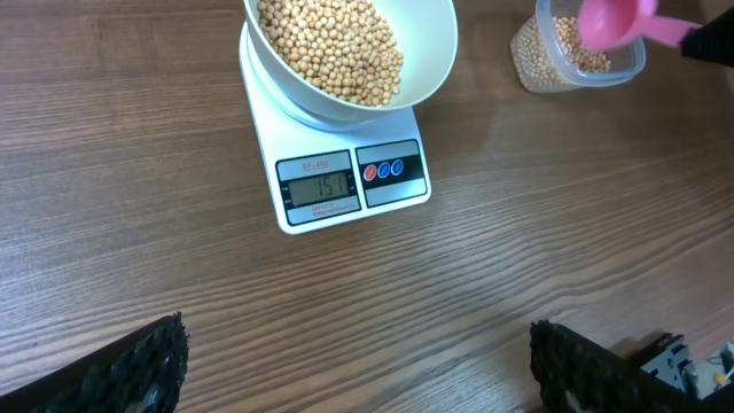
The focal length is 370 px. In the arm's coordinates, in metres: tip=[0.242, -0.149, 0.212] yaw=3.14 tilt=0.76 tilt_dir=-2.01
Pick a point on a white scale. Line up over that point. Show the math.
White scale: pixel (348, 172)
Where the gripper would land: (263, 304)
Offset right in the picture: about 0.063 m
Offset up in the picture: about 0.112 m
Picture right, in the arm's axes = (cos(yaw), sin(yaw)) = (cos(3.14), sin(3.14)) = (-1.000, 0.002)
Picture up, in the arm's axes = (-sin(yaw), cos(yaw)) = (-0.002, -1.000)
Move = offset right * picture right + offset up * picture up = 0.063 * (-1.000, 0.002) + 0.112 * (-0.002, -1.000) = (-0.063, -0.112) m
New position = tip + move = (0.242, -0.149) + (-0.063, -0.112) = (0.179, -0.261) m
Length of the move = sqrt((-0.063)^2 + (-0.112)^2) = 0.129 m
Already lined up (within 0.02 m)? 0.129 >= 0.02, so no
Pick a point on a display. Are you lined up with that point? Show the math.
Display: pixel (314, 189)
Where the gripper would land: (263, 304)
Offset right in the picture: about 0.034 m
Offset up in the picture: about 0.094 m
Picture right, in the arm's axes = (cos(yaw), sin(yaw)) = (cos(3.14), sin(3.14)) = (-1.000, 0.002)
Picture up, in the arm's axes = (-sin(yaw), cos(yaw)) = (-0.002, -1.000)
Move = offset right * picture right + offset up * picture up = 0.034 * (-1.000, 0.002) + 0.094 * (-0.002, -1.000) = (-0.034, -0.094) m
New position = tip + move = (0.242, -0.149) + (-0.034, -0.094) = (0.208, -0.243) m
Length of the move = sqrt((-0.034)^2 + (-0.094)^2) = 0.100 m
Lined up (within 0.02 m)? 0.100 >= 0.02, so no
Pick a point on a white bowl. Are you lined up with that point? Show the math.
White bowl: pixel (421, 18)
Where the gripper would land: (263, 304)
Offset right in the picture: about 0.108 m
Offset up in the picture: about 0.240 m
Picture right, in the arm's axes = (cos(yaw), sin(yaw)) = (cos(3.14), sin(3.14)) = (-1.000, 0.002)
Picture up, in the arm's axes = (-sin(yaw), cos(yaw)) = (-0.002, -1.000)
Move = offset right * picture right + offset up * picture up = 0.108 * (-1.000, 0.002) + 0.240 * (-0.002, -1.000) = (-0.108, -0.240) m
New position = tip + move = (0.242, -0.149) + (-0.108, -0.240) = (0.134, -0.389) m
Length of the move = sqrt((-0.108)^2 + (-0.240)^2) = 0.263 m
Lined up (within 0.02 m)? 0.263 >= 0.02, so no
